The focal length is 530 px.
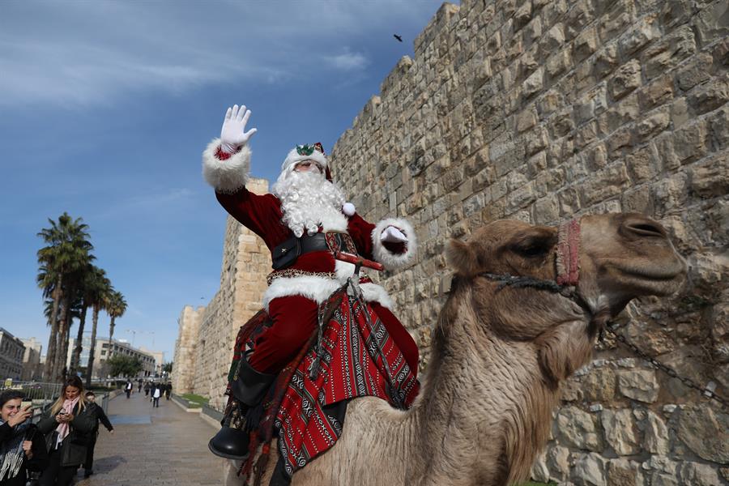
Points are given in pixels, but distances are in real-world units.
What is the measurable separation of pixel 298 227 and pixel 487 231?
4.32 ft

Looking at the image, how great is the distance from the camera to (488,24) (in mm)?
6312

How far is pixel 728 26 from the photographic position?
3469 mm

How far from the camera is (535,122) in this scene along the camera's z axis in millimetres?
5332

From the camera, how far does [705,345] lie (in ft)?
11.1

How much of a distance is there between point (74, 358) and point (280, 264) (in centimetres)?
5130

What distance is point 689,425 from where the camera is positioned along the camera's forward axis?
11.1ft

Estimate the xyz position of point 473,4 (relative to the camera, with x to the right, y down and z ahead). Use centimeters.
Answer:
(137, -300, 672)

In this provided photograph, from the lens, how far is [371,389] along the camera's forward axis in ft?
7.59

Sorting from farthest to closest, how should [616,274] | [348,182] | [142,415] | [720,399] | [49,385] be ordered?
[142,415]
[49,385]
[348,182]
[720,399]
[616,274]

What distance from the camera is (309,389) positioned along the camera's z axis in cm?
230

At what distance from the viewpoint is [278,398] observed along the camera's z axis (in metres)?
2.36

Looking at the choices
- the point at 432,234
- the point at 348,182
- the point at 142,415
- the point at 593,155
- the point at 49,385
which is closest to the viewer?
the point at 593,155

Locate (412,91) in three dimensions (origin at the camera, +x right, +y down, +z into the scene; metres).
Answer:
(0.75, -2.36, 8.30)

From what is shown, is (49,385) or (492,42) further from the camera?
(49,385)

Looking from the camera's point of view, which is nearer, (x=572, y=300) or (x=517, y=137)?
(x=572, y=300)

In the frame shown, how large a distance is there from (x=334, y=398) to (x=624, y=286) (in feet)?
3.98

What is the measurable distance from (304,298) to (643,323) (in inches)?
102

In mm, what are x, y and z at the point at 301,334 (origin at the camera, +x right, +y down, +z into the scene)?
(-292, 428, 2488)

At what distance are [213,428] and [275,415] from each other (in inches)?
592

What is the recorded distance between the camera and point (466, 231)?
6.39 meters

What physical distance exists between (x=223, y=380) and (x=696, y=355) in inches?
589

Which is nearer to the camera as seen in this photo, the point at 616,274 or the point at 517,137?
the point at 616,274
